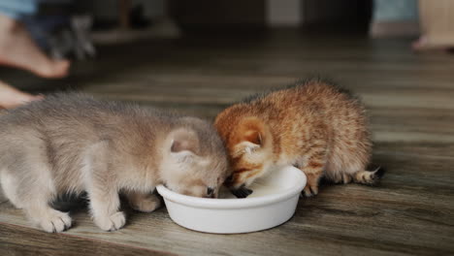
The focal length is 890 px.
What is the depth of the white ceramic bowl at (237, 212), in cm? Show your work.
Edge pixels: (165, 206), (305, 185)
Actual span ≈ 12.9 cm
Span in the image = sqrt((305 - 165)^2 + (206 - 185)^2) = 142 px
Depth = focal length * actual span / span in the image = 890 * 12.9 / 142 = 80.9 cm
